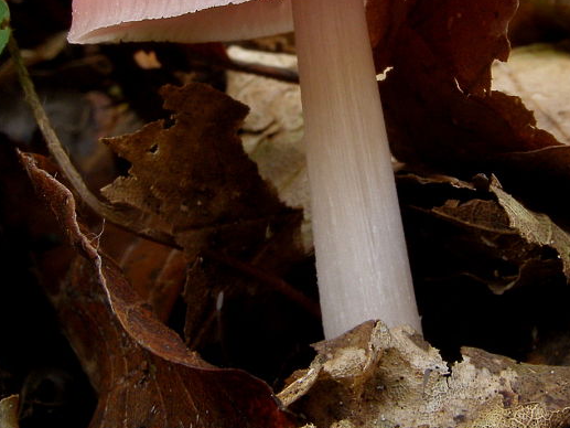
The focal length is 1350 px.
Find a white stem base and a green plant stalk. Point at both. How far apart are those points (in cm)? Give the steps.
White stem base: at (348, 167), depth: about 15.0 cm
Green plant stalk: at (52, 134), depth: about 15.8 cm
Gap in the image plane: about 3.5 cm
Depth gap = 15.8 - 15.0 = 0.8 cm
Distance = sqrt(gap in the image plane^2 + depth gap^2) = sqrt(3.5^2 + 0.8^2) = 3.6 cm
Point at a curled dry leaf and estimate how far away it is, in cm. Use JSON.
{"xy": [422, 415], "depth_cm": 13.2}
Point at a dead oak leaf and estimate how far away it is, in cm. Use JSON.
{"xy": [152, 387], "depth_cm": 13.6}
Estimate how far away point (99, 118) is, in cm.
20.8
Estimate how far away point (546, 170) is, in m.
0.152
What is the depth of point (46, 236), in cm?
18.3
